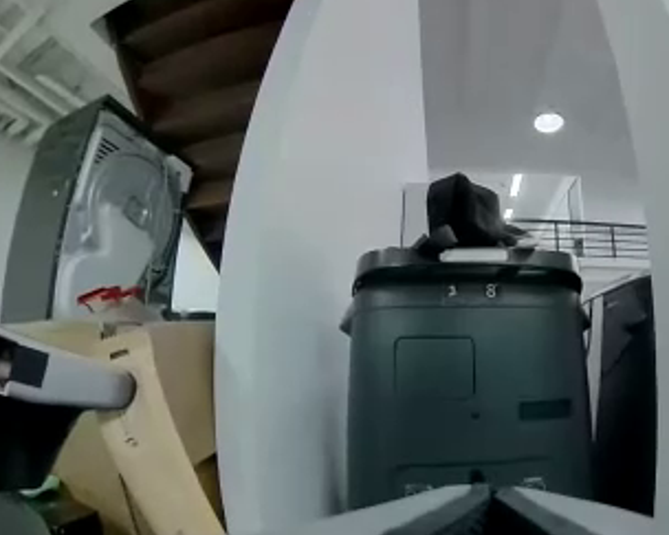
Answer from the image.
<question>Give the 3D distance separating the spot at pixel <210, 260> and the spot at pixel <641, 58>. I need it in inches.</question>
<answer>110.6 inches</answer>
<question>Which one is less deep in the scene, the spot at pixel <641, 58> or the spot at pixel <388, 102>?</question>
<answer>the spot at pixel <641, 58></answer>
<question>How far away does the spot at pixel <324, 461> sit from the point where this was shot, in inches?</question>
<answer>34.3 inches</answer>
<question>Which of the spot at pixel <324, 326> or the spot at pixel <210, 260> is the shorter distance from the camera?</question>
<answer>the spot at pixel <324, 326></answer>
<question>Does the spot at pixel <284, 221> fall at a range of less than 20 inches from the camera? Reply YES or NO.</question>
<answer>NO</answer>
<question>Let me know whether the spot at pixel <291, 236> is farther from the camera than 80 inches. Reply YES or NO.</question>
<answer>NO</answer>
